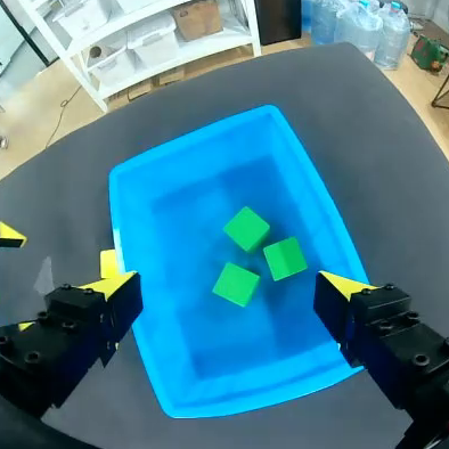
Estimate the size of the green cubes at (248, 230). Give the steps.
Physical span ≈ 3.2 cm
Edges: (234, 216), (261, 243)
Span in the image = √((261 − 234)² + (243 − 216)²) = 38 px
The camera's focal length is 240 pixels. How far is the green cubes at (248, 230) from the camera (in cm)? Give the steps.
Distance from the camera = focal length × physical span / span in the image = 240 × 3.2 / 38 = 20.2 cm
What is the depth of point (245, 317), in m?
0.20
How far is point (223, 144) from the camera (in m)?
0.22
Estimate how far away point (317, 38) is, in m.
1.31
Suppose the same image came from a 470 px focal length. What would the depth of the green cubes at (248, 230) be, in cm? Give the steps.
Distance from the camera = focal length × physical span / span in the image = 470 × 3.2 / 38 = 39.6 cm
